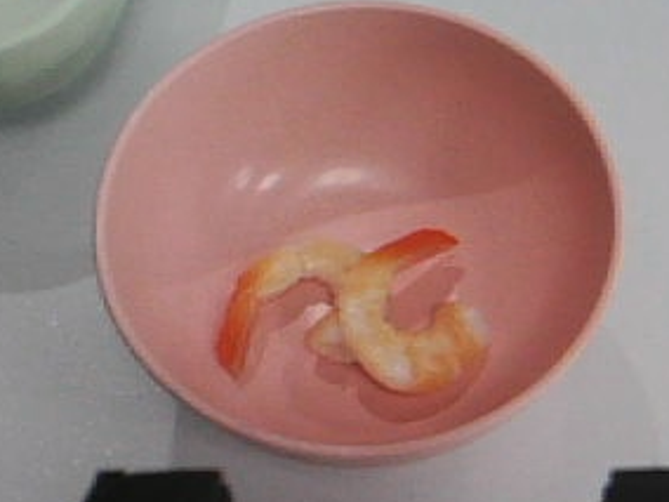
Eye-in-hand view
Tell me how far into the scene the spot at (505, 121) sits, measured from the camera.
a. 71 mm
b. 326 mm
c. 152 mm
b. 326 mm
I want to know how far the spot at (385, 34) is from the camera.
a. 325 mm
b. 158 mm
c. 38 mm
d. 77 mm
a. 325 mm
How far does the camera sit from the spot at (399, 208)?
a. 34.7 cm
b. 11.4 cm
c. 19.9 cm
a. 34.7 cm
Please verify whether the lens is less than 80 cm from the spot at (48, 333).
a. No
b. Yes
b. Yes
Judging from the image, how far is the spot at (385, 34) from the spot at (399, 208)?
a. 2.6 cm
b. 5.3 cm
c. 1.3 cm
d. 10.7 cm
b. 5.3 cm
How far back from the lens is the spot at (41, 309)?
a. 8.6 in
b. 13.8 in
b. 13.8 in
